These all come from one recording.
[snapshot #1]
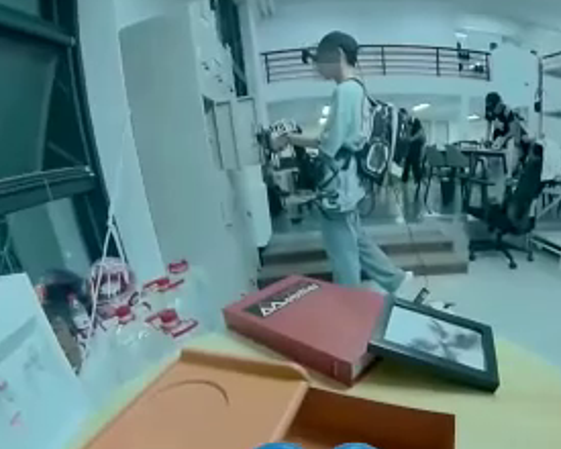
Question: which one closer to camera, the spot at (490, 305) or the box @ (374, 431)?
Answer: The box @ (374, 431)

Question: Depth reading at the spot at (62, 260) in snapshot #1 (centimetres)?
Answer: 177 centimetres

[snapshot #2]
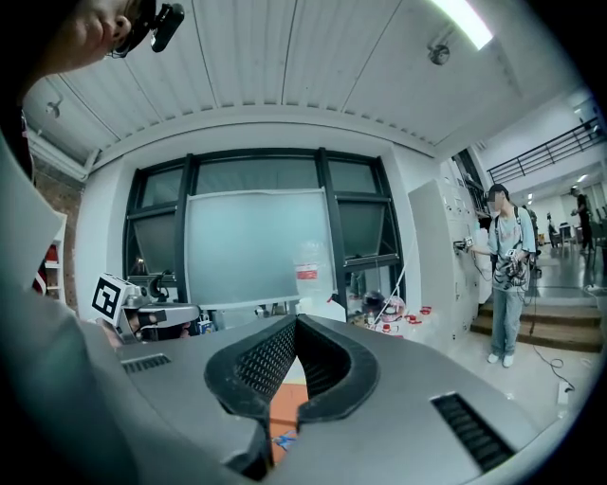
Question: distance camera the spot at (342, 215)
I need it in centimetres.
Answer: 167 centimetres

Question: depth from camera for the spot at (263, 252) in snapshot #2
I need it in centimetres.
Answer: 143 centimetres

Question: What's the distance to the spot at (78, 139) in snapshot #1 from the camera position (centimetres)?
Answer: 163 centimetres

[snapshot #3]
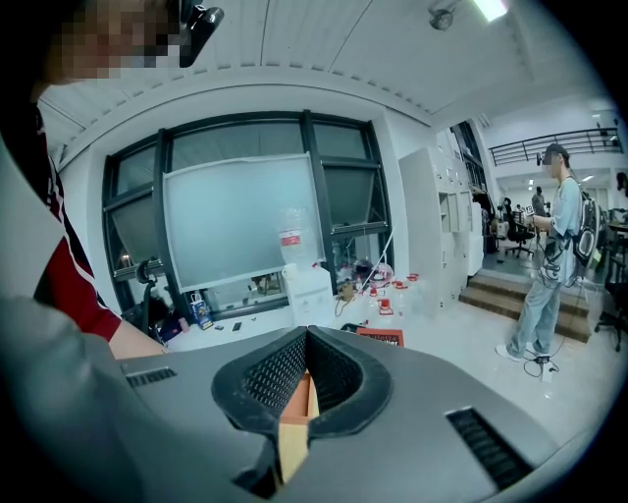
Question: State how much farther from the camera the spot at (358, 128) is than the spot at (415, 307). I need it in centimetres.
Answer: 32 centimetres

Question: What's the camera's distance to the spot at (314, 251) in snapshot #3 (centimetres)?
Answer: 103 centimetres

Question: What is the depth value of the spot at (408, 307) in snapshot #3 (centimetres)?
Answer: 130 centimetres

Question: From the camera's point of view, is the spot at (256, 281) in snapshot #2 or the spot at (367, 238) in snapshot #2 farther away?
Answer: The spot at (367, 238) in snapshot #2

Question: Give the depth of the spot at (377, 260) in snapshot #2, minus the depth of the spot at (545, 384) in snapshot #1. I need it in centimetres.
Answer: 134 centimetres

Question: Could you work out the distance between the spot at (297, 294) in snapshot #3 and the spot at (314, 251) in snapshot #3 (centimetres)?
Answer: 32 centimetres

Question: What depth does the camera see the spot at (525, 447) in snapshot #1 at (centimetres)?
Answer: 17 centimetres

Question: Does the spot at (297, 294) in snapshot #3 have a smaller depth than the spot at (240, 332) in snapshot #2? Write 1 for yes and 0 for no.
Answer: 0

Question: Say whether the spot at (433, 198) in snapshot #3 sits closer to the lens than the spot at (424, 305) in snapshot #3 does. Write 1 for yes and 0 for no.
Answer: 1

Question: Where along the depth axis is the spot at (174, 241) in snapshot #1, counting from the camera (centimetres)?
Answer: 178 centimetres

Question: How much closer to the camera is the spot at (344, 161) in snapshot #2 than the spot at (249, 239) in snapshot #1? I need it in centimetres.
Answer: 51 centimetres

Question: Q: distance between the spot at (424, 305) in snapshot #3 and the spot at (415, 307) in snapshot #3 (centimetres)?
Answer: 19 centimetres

